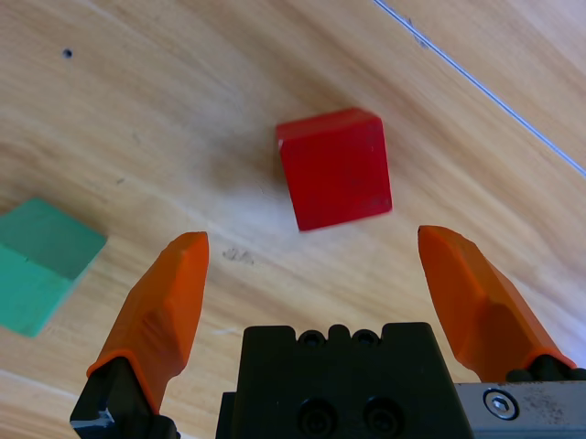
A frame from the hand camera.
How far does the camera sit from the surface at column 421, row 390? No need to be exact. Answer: approximately 7 cm
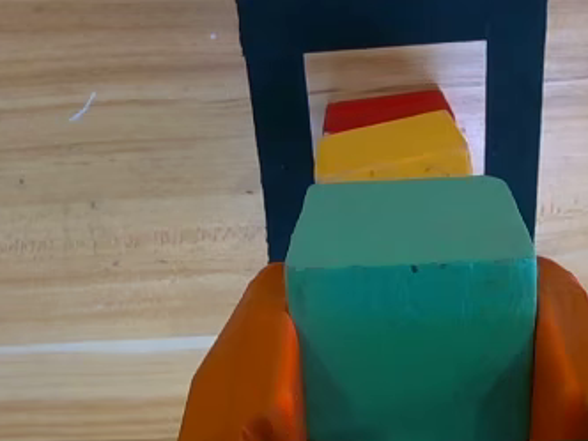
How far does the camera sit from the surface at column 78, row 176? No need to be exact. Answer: approximately 26 cm
